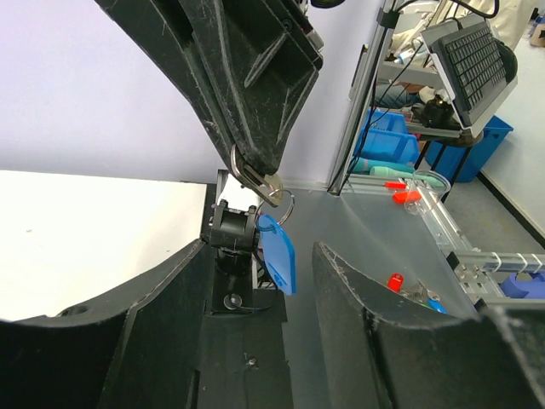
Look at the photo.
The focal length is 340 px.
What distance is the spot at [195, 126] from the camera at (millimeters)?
754 mm
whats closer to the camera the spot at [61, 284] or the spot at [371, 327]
the spot at [371, 327]
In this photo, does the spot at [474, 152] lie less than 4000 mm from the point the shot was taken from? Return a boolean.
true
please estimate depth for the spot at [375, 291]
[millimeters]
88 mm
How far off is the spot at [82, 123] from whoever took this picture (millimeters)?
735 mm
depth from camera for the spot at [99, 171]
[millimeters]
814 mm
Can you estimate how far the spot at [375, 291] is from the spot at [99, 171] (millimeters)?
860 mm
